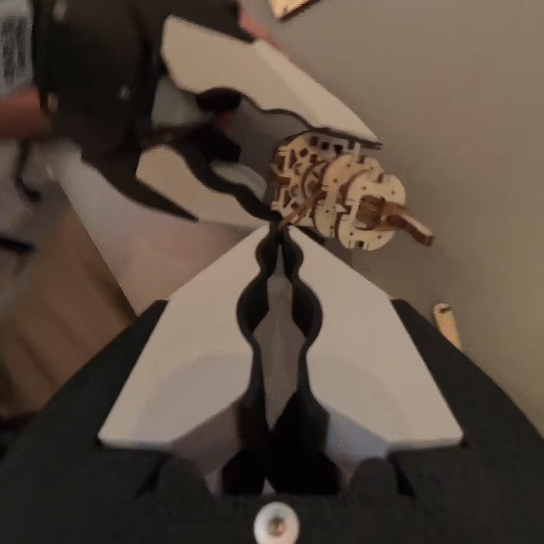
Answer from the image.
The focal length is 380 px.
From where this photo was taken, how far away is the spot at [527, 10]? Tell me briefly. 21.8 centimetres from the camera.
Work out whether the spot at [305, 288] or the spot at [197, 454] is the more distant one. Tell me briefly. I'd go with the spot at [305, 288].
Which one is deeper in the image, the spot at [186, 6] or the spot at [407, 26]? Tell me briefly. The spot at [407, 26], I'd say.
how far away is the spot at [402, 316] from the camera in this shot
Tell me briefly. 9.0 centimetres.
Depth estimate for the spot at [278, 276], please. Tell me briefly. Maybe 23.9 centimetres.
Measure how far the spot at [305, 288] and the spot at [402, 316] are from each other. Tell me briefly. About 2.6 centimetres, straight-line.
